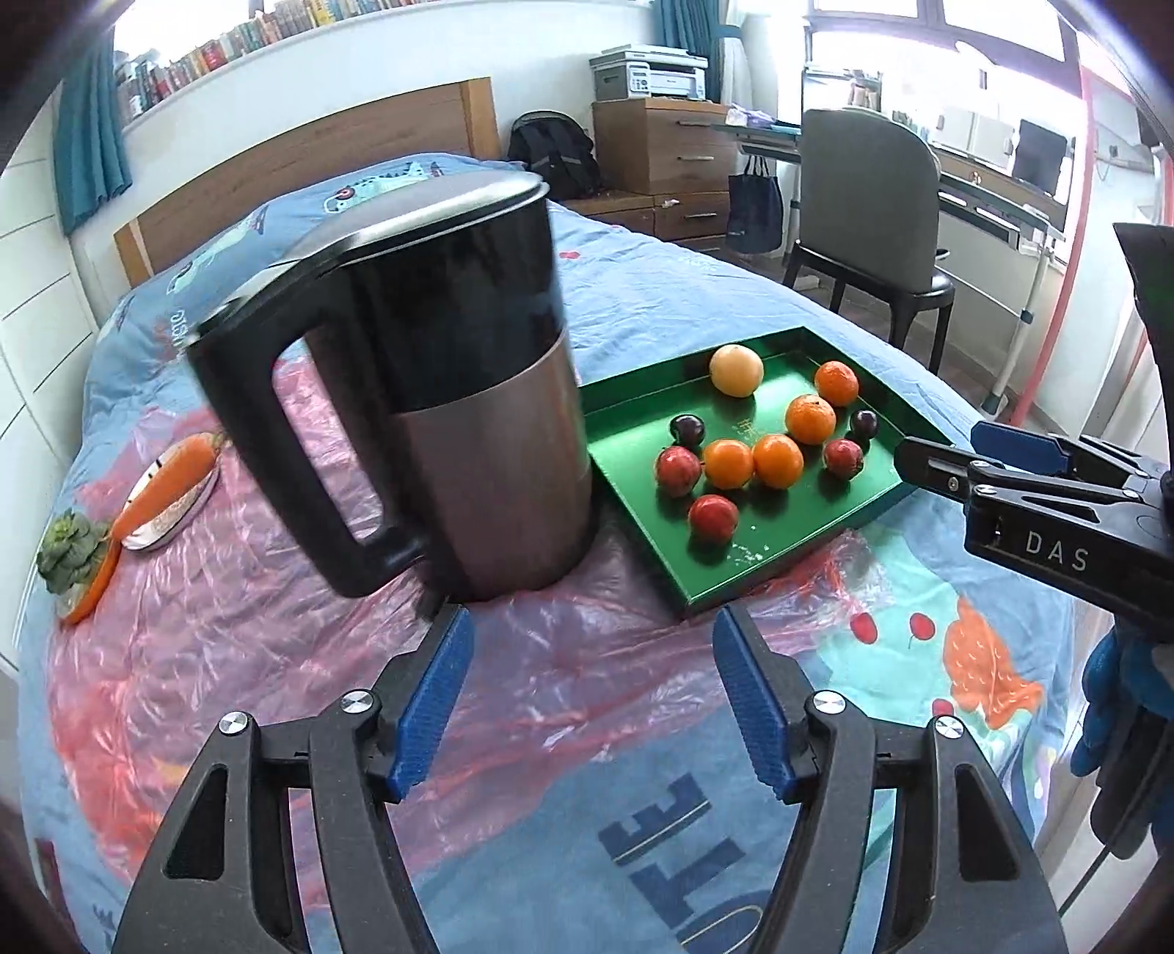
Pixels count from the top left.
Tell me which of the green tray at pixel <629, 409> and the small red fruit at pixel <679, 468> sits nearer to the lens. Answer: The small red fruit sits closer.
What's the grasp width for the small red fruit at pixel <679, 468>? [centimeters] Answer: Around 3.3 cm across.
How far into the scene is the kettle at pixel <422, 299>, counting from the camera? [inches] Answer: That's 5.8 in.
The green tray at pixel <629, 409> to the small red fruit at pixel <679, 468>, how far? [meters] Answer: The distance is about 0.110 m.
